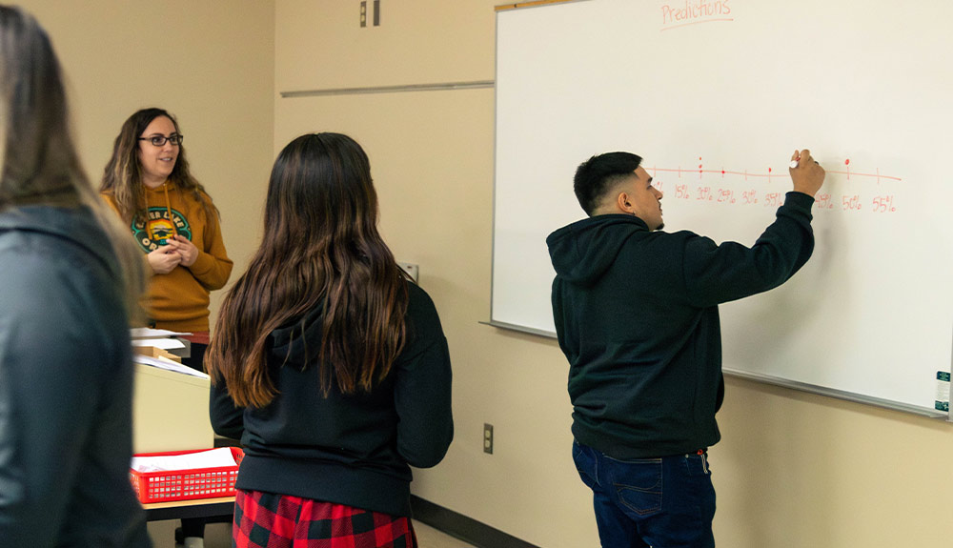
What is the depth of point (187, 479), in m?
2.014
